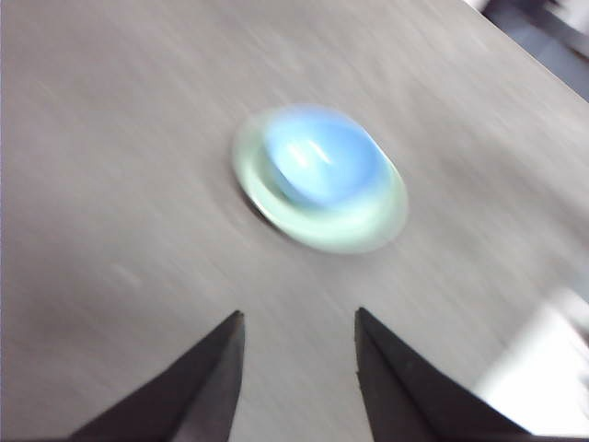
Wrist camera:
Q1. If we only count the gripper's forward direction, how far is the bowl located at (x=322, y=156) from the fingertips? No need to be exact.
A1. 42 cm.

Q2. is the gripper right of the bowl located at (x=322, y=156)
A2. No.

